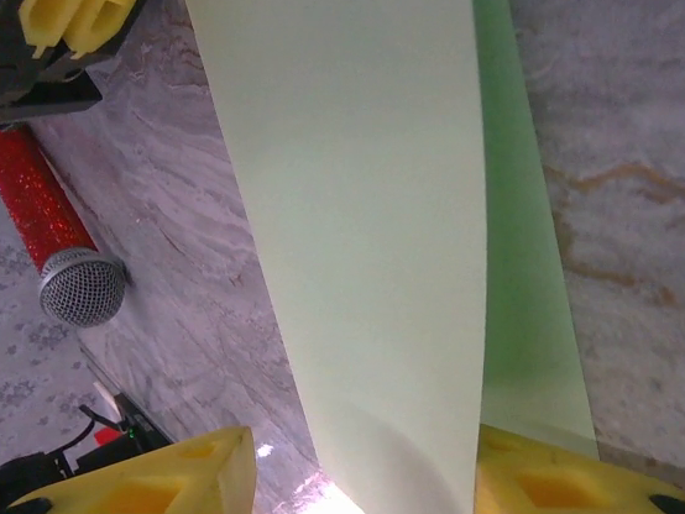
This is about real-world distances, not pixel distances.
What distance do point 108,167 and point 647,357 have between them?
270 millimetres

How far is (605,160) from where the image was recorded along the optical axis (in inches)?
2.74

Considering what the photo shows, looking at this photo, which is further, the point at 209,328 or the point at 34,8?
the point at 209,328

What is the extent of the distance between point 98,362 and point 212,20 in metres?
0.582

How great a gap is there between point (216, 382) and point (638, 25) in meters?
0.237

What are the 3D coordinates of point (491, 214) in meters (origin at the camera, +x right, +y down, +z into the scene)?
(0.027, -0.008, 0.087)

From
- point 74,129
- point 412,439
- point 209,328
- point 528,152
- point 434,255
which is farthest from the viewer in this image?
point 74,129

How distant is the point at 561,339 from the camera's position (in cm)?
8.5

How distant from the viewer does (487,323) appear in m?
0.097

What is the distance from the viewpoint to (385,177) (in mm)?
104

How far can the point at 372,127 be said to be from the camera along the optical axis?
4.04 inches

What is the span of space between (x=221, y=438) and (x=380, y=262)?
0.053 metres

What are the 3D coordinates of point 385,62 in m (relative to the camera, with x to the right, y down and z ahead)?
(0.008, -0.038, 0.094)

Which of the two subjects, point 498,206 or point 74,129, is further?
point 74,129

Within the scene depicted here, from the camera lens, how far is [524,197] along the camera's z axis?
0.267 ft

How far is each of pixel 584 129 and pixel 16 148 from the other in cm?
42.6

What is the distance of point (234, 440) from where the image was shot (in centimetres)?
8.2

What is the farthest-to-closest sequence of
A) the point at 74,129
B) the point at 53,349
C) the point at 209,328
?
the point at 53,349
the point at 74,129
the point at 209,328

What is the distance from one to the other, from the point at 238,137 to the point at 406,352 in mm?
82

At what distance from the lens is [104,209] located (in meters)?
0.308

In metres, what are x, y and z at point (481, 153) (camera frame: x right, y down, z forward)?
(0.024, -0.018, 0.085)

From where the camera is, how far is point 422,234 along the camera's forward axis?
101 millimetres

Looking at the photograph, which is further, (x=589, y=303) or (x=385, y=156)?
(x=385, y=156)
